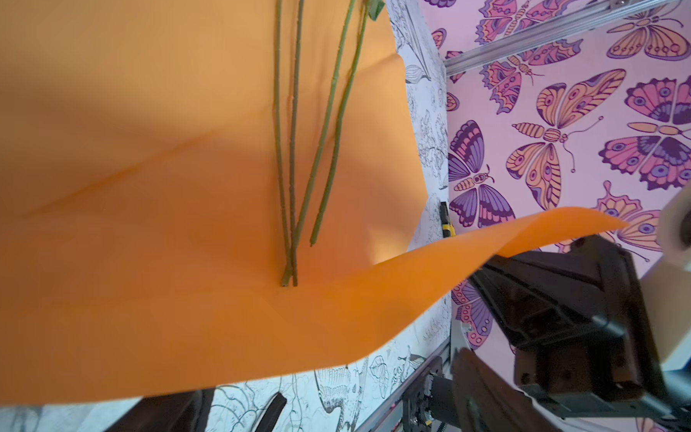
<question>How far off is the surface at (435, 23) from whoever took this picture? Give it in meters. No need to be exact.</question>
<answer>0.68 meters</answer>
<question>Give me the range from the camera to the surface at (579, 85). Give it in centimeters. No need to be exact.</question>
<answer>66 centimeters</answer>
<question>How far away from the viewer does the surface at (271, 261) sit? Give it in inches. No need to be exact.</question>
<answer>8 inches</answer>
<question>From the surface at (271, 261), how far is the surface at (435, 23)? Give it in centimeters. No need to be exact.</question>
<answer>75 centimeters</answer>
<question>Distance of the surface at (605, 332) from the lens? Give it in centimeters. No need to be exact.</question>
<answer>15 centimeters</answer>
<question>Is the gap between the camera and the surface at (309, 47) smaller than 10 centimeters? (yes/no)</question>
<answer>no</answer>
